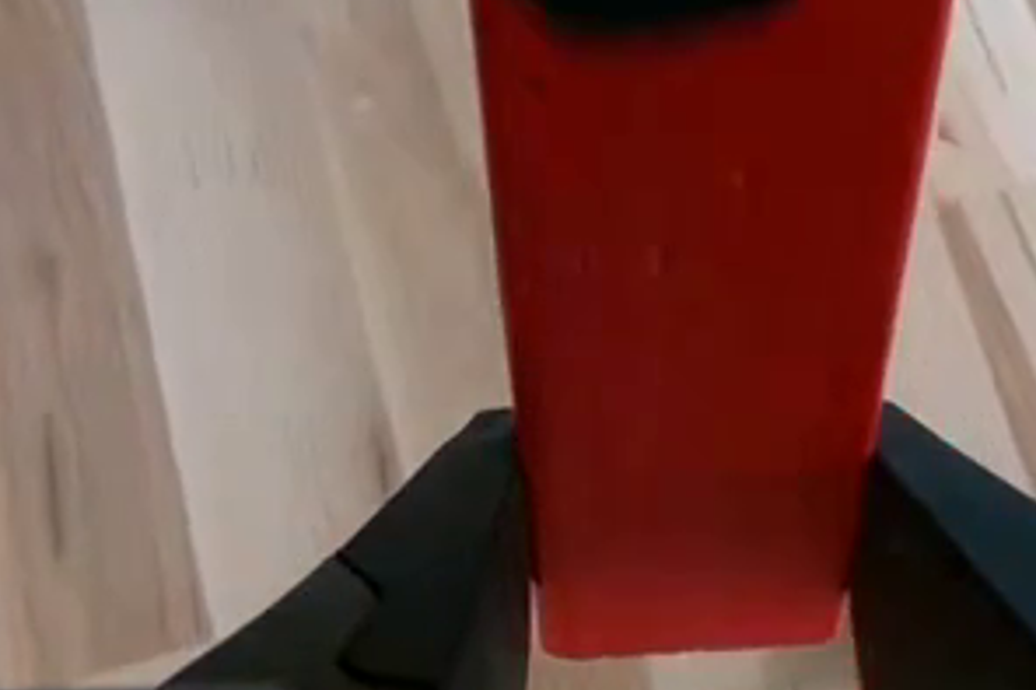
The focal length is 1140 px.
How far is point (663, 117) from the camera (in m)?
0.07
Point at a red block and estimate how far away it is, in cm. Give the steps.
Location: (712, 148)
Edge pixels: (485, 91), (917, 164)
Span in the image = sqrt((917 - 485)**2 + (164 - 91)**2) = 438 px
Actual span ~ 2.8 cm
Depth = focal length * actual span / span in the image = 1140 * 2.8 / 438 = 7.3 cm
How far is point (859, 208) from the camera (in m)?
0.08
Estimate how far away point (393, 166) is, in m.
0.26
